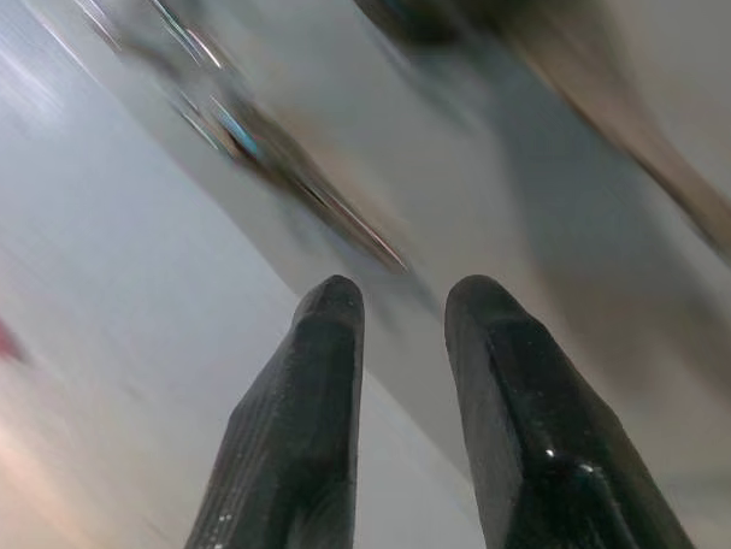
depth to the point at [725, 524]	107 millimeters.
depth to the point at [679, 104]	70 millimeters.
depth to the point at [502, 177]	94 millimeters.
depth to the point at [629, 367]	101 millimeters.
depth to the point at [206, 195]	158 millimeters.
